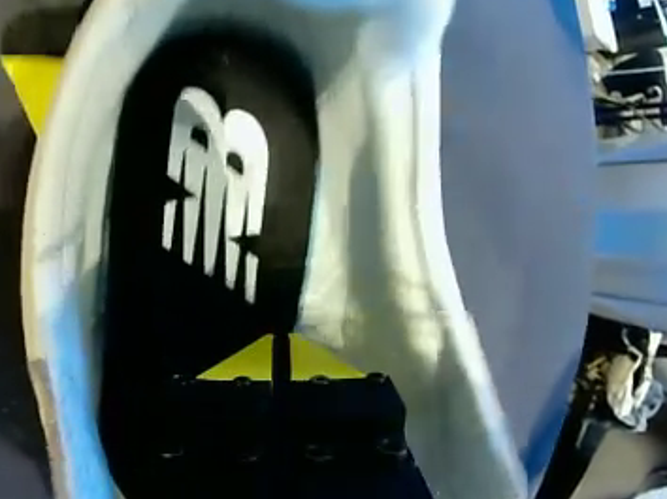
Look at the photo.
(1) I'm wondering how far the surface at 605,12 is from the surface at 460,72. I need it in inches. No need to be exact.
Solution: Looks like 89 in.
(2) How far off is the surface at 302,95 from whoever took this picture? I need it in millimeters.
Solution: Around 112 mm.
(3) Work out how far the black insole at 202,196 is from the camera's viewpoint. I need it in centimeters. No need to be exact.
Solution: Looks like 10 cm.
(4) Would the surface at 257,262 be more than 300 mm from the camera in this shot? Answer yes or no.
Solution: no
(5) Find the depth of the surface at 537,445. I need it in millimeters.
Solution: About 318 mm.
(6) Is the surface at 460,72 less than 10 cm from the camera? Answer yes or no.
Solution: no
